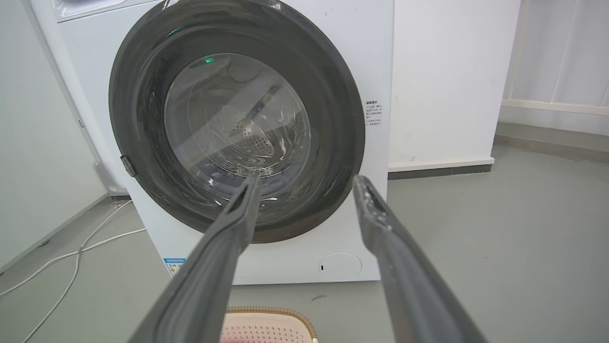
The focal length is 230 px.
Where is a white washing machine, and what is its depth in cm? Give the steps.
Location: (235, 86)
Opposite edges: (102, 142), (387, 142)
Size in pixels = 387 - 102 = 285 px
Actual size ~ 60.4 cm
Depth = focal length * actual size / size in pixels = 230 * 60.4 / 285 = 48.7 cm
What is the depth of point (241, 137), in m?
0.521
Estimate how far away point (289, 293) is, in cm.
68.8
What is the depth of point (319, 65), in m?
0.368
